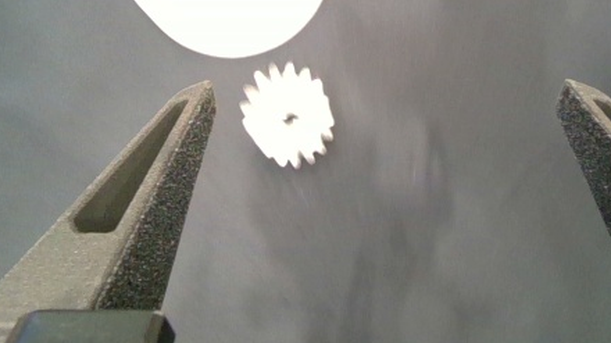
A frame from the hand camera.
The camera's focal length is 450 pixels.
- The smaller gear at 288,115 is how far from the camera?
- 30.5 centimetres
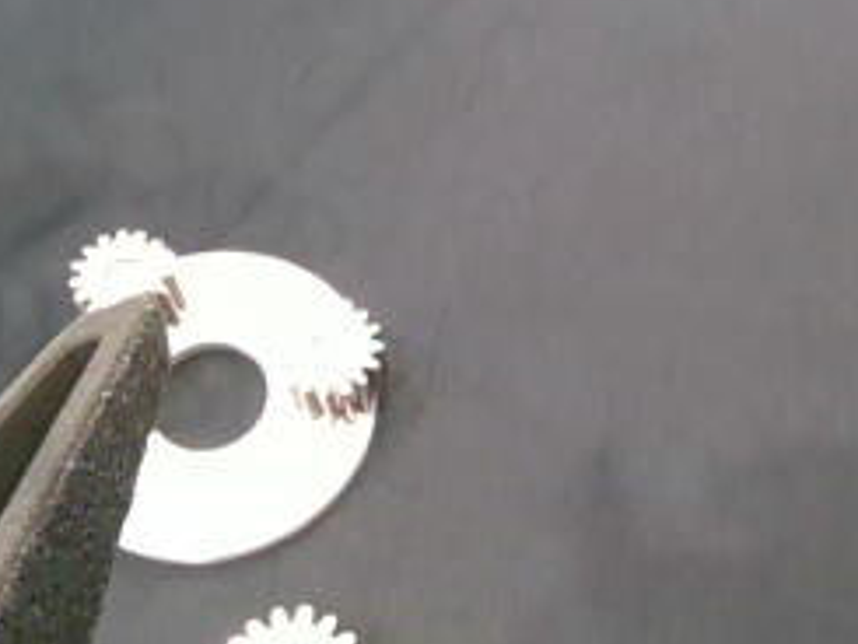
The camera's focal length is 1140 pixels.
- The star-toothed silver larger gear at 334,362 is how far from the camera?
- 45.1 centimetres
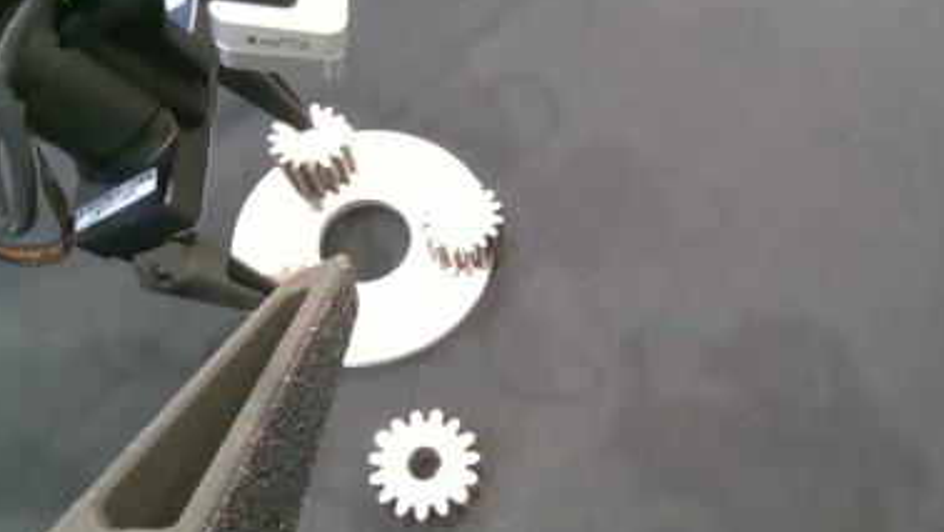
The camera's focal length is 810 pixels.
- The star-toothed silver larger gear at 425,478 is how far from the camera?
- 39.7 centimetres
